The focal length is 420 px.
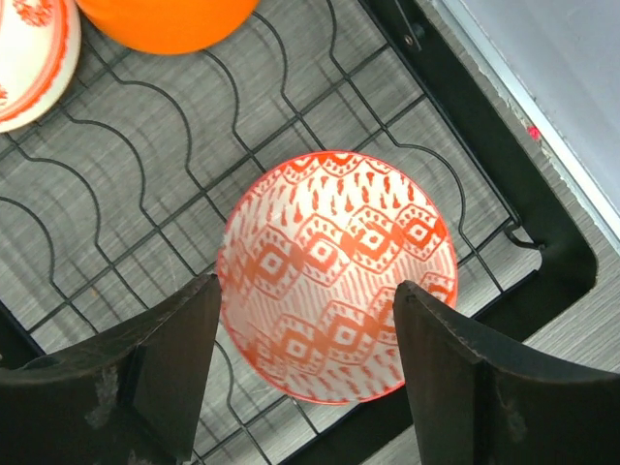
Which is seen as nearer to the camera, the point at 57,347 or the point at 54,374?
the point at 54,374

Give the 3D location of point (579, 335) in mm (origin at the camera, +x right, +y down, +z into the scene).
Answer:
(180, 69, 274)

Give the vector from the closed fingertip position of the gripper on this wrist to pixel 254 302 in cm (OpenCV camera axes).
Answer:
(-2.2, 1.0, 3.1)

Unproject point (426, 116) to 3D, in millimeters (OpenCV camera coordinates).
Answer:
(69, -69, 248)

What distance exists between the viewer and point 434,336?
10.2 cm

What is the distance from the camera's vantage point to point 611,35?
0.219m

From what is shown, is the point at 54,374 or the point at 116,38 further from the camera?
the point at 116,38

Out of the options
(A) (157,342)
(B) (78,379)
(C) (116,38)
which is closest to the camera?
(B) (78,379)

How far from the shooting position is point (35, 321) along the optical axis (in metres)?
0.249

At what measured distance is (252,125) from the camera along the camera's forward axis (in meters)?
0.246

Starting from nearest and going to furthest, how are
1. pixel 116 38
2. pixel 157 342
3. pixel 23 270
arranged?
pixel 157 342, pixel 116 38, pixel 23 270

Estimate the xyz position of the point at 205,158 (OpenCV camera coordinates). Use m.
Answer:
(-0.061, -0.043, 0.246)

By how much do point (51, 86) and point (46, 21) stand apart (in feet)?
0.104

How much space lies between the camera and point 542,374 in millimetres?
67

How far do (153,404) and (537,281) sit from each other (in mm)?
228

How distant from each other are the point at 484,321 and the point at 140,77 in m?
0.248

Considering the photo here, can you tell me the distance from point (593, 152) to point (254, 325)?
243 mm

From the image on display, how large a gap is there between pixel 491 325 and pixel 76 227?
249mm

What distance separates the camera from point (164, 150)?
0.244 meters

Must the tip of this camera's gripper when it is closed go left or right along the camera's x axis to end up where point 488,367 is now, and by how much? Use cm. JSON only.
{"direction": "right", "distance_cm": 3.3}

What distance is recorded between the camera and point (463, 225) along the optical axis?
25.6 centimetres

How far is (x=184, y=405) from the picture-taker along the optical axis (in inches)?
4.41

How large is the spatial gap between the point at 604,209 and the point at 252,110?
9.20 inches

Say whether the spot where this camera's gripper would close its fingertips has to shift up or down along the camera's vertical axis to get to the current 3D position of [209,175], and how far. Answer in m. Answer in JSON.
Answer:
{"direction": "up", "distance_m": 0.053}

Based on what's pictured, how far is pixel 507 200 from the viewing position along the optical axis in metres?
0.245

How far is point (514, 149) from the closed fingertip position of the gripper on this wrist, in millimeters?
130
